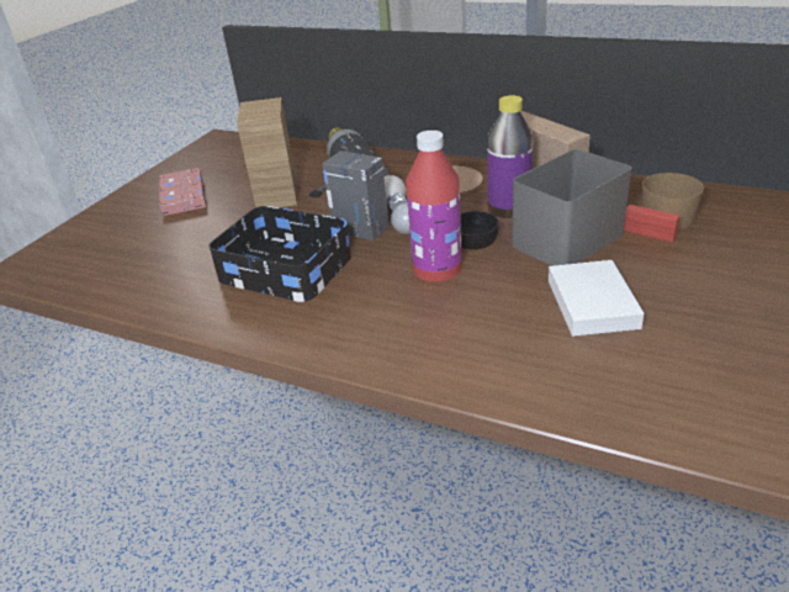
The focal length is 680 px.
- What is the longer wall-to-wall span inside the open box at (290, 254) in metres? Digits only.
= 0.149
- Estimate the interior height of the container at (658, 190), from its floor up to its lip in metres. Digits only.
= 0.048
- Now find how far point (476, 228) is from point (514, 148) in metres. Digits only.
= 0.121
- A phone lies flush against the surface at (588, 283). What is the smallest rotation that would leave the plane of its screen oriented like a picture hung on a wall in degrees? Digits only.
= 90
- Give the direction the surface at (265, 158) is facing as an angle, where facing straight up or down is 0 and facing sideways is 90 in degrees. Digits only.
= 90
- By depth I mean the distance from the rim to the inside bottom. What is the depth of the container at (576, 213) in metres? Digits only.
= 0.096
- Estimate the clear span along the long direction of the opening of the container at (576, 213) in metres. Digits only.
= 0.126
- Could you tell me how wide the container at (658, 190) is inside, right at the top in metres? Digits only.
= 0.075
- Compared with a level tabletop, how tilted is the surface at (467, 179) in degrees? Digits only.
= 0
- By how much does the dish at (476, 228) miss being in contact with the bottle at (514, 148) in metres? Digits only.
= 0.034
